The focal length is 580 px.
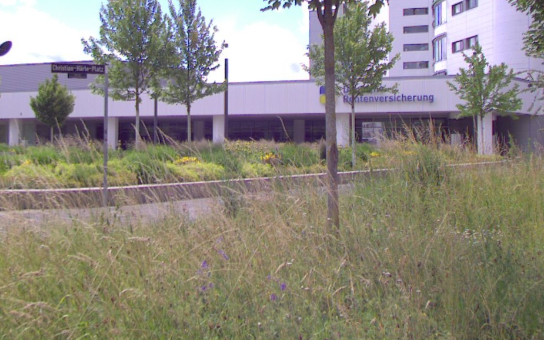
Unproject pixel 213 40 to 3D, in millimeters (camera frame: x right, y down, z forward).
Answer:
(-2352, -4941, 22852)

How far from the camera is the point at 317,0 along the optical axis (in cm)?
587

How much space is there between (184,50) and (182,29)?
87cm

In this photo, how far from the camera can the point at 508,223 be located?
21.7 feet

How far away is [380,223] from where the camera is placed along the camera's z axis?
21.8ft

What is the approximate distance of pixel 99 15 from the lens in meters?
20.7

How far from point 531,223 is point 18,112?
50.2 metres

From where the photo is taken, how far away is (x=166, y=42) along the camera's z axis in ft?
64.3

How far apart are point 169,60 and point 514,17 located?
3534 centimetres

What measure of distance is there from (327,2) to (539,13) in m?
8.56

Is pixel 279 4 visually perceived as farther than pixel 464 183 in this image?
No

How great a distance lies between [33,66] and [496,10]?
44.8 metres

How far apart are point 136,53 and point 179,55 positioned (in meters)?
1.58

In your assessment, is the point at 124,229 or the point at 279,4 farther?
the point at 124,229

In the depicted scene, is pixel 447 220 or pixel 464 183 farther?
pixel 464 183

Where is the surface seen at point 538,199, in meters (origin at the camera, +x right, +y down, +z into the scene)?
(3.29, 0.34, 7.60)

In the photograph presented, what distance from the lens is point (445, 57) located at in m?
54.6

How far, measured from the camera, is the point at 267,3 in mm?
6090

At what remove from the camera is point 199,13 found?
23.1 meters

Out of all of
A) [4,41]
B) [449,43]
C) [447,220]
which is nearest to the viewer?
[447,220]

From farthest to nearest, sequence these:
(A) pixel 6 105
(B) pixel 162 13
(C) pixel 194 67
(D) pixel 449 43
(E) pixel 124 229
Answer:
(D) pixel 449 43, (A) pixel 6 105, (C) pixel 194 67, (B) pixel 162 13, (E) pixel 124 229

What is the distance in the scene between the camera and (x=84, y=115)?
4821 cm

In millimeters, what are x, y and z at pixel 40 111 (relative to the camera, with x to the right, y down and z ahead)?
(-16785, -4033, 40894)
